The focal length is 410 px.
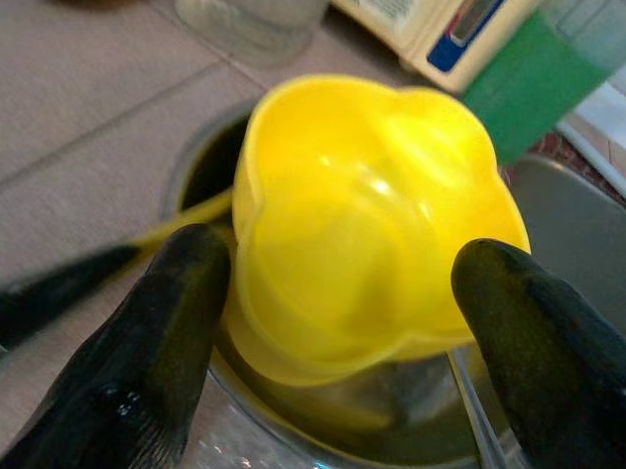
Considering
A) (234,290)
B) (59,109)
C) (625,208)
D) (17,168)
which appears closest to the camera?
(234,290)

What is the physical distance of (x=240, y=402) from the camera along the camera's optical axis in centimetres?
11.1

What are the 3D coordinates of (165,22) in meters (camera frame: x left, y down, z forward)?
(0.086, -0.123, 0.229)

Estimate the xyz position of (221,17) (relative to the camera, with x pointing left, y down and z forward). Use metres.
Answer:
(0.051, -0.120, 0.218)

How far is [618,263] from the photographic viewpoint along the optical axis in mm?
376

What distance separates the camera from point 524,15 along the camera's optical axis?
218mm

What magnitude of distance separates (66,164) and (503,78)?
0.786ft

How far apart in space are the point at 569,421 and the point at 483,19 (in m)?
0.23

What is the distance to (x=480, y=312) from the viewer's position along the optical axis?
8.9 cm

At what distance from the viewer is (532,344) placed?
0.232 ft

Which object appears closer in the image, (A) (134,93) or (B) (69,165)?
(B) (69,165)

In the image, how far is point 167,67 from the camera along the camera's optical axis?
210mm

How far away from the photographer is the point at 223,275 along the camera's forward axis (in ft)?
0.29

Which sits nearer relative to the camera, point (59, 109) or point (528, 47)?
point (59, 109)

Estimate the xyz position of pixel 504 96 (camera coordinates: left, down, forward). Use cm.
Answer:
(-11.9, -8.6, 24.4)

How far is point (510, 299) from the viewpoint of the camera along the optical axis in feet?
0.26

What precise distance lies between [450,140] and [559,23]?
0.354ft

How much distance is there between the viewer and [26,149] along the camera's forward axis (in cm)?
15.8

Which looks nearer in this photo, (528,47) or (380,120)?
(380,120)

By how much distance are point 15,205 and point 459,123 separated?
179mm

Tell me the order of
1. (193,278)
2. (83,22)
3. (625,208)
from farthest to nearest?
(625,208)
(83,22)
(193,278)

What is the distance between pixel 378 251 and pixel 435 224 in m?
0.03

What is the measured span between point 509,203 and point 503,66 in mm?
125
